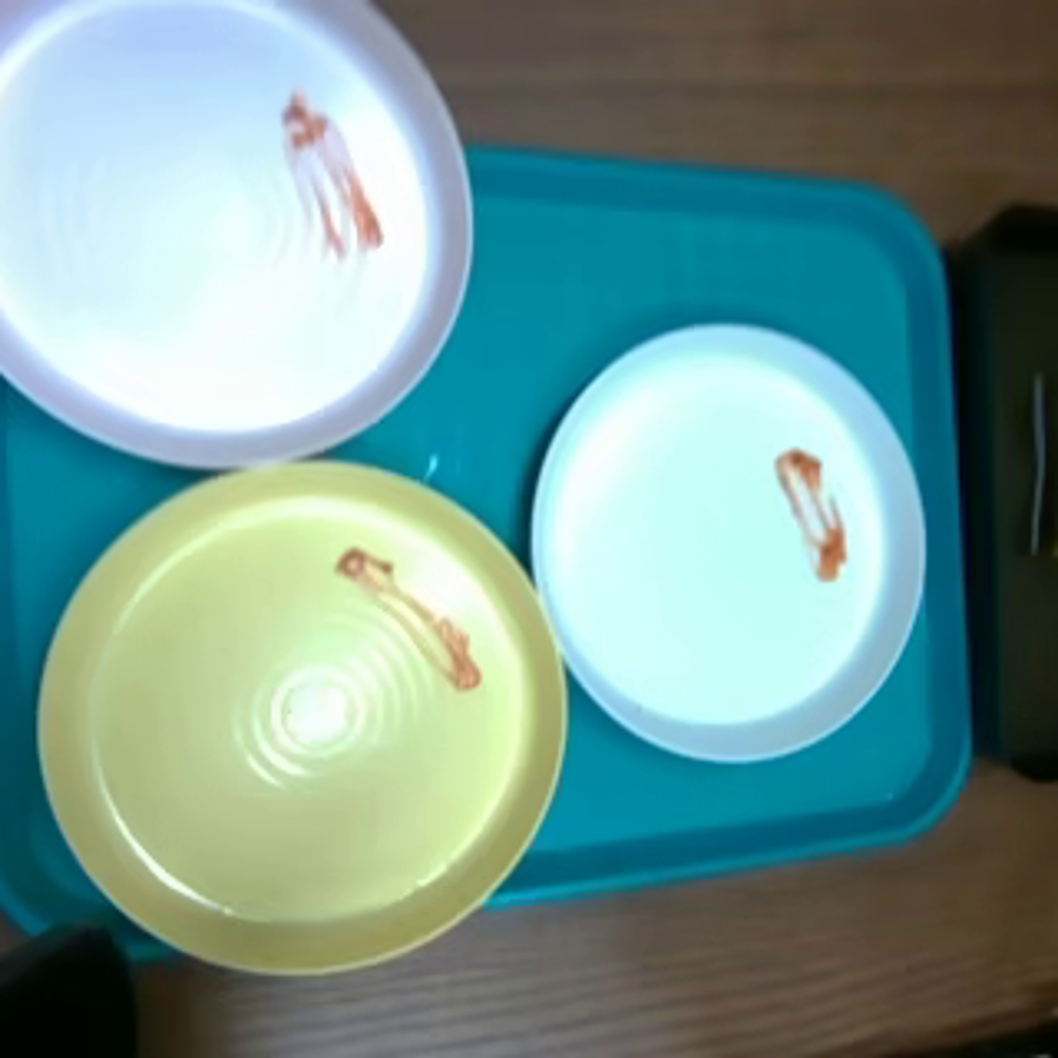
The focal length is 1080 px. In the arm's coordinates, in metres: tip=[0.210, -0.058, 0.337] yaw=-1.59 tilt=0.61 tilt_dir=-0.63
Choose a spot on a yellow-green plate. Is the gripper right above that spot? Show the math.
Yellow-green plate: pixel (305, 689)
Where the gripper would land: (310, 711)
Error right in the picture: about -0.001 m
Error up in the picture: about 0.009 m
Picture right, in the arm's axes = (cos(yaw), sin(yaw)) = (cos(-1.59), sin(-1.59)) = (-0.019, -1.000)
Picture up, in the arm's axes = (-sin(yaw), cos(yaw)) = (1.000, -0.019)
Move = error right * picture right + error up * picture up = -0.001 * (-0.019, -1.000) + 0.009 * (1.000, -0.019) = (0.009, 0.001) m
Goal = tip + move = (0.210, -0.058) + (0.009, 0.001) = (0.219, -0.057) m
Length of the move = sqrt(0.009^2 + 0.001^2) = 0.009 m
Lined up (within 0.02 m)? 0.009 < 0.02, so yes
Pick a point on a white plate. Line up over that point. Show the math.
White plate: pixel (732, 649)
Where the gripper would land: (310, 711)
Error right in the picture: about 0.182 m
Error up in the picture: about 0.024 m
Picture right, in the arm's axes = (cos(yaw), sin(yaw)) = (cos(-1.59), sin(-1.59)) = (-0.019, -1.000)
Picture up, in the arm's axes = (-sin(yaw), cos(yaw)) = (1.000, -0.019)
Move = error right * picture right + error up * picture up = 0.182 * (-0.019, -1.000) + 0.024 * (1.000, -0.019) = (0.021, -0.182) m
Goal = tip + move = (0.210, -0.058) + (0.021, -0.182) = (0.231, -0.240) m
Length of the move = sqrt(0.021^2 + (-0.182)^2) = 0.183 m
Lined up already (within 0.02 m)? 0.183 >= 0.02, so no
